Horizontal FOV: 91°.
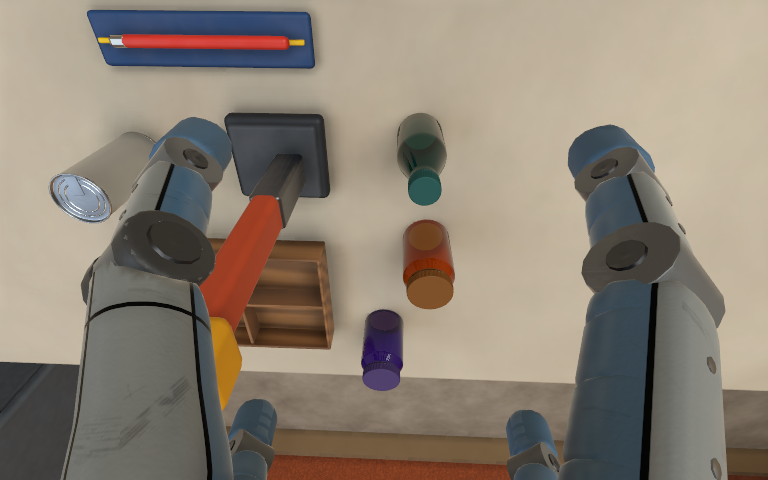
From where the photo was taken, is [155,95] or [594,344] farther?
[155,95]

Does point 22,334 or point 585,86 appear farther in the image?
point 22,334

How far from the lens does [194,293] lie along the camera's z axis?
0.058m

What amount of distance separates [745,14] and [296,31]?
0.500 metres

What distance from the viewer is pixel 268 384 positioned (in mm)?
2309

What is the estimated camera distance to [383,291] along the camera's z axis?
69.2 centimetres

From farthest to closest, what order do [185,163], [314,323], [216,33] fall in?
1. [314,323]
2. [216,33]
3. [185,163]

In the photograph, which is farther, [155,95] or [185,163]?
[155,95]

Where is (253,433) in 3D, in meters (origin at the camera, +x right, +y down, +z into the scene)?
(-0.045, 0.067, 0.131)

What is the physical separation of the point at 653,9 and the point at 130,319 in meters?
0.563

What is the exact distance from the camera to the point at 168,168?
75 mm

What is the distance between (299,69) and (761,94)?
0.571 meters

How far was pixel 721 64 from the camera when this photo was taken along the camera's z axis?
1.473 ft

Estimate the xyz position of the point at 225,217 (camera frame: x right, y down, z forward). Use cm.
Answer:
(-25.4, -3.6, 60.9)

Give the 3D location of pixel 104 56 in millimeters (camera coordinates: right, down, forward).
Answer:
(-340, -223, 461)

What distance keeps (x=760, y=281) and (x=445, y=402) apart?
1.962 metres

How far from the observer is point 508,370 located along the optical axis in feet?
2.679

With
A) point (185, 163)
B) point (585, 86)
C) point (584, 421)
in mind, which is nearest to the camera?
point (584, 421)

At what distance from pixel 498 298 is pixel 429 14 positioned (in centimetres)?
47.3

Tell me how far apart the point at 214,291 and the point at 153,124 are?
1.169ft

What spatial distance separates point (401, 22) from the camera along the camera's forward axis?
1.432 ft

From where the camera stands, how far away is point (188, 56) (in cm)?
45.6

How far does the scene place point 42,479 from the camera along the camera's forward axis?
182.9 centimetres
